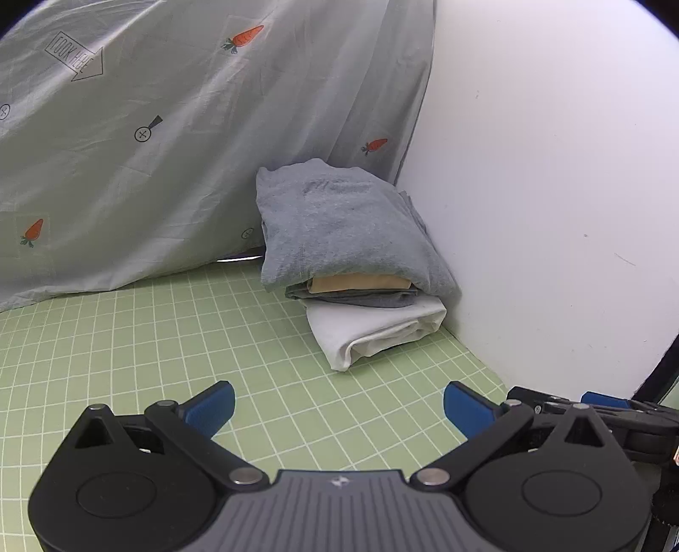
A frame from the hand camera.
Could you estimate how far the surface at (596,333) is from the camera?
From the lens, the surface at (596,333) is about 34.3 centimeters away.

Okay, the surface at (272,430) versus the surface at (235,250): which one's closer to the camera?
Out of the surface at (272,430) and the surface at (235,250), closest to the camera is the surface at (272,430).

In this picture, how far from the camera is the surface at (79,409)?
Along the camera's viewing axis, the surface at (79,409) is 29.2 centimeters out.

What's the depth to the surface at (173,209)?
The z-distance from the camera to the surface at (173,209) is 48.9 centimeters.

please estimate depth for the surface at (234,437)
The camera is separated from the surface at (234,437) by 33.6 centimeters.

I want to know how far the surface at (170,256) is from the camera.
The surface at (170,256) sits 53.1 centimeters from the camera.

